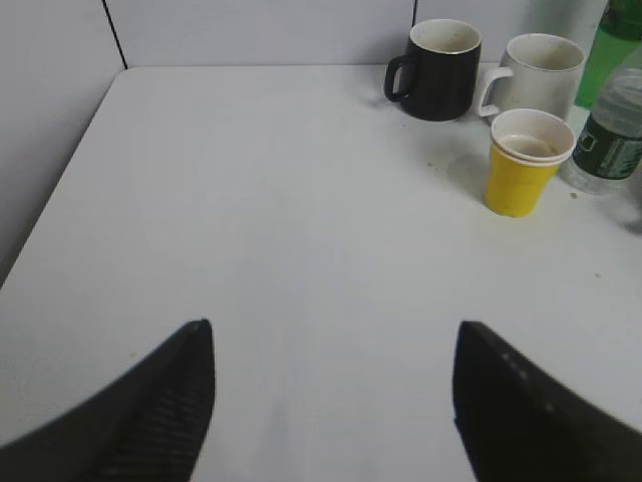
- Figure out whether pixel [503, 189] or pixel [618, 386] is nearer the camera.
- pixel [618, 386]
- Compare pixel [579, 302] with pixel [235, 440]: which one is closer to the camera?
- pixel [235, 440]
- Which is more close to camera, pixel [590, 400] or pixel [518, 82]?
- pixel [590, 400]
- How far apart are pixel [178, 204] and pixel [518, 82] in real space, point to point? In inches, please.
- 14.8 in
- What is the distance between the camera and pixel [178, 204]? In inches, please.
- 19.4 in
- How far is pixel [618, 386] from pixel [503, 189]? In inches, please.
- 7.3 in
